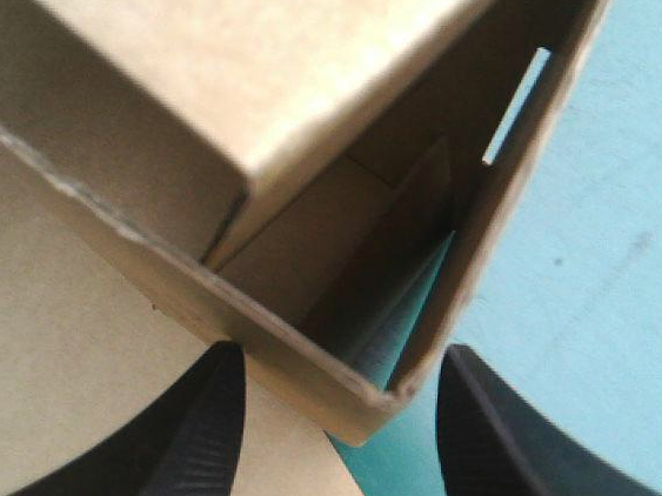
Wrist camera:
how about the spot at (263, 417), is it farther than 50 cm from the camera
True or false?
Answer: False
